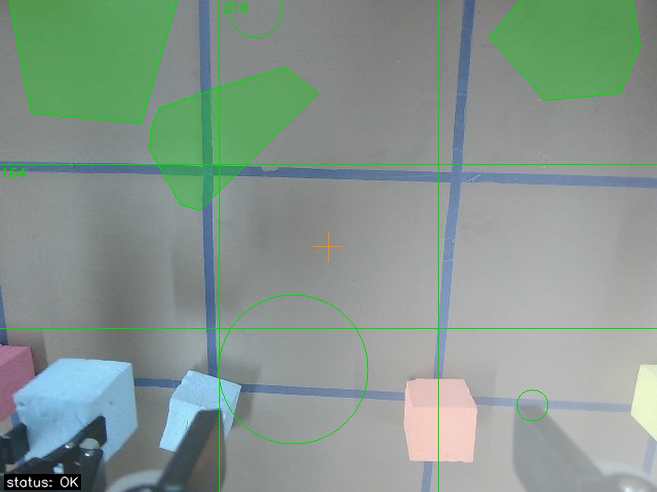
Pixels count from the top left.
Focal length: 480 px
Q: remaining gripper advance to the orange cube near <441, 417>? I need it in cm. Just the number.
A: 29.0
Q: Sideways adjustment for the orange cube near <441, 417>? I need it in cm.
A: right: 9.5
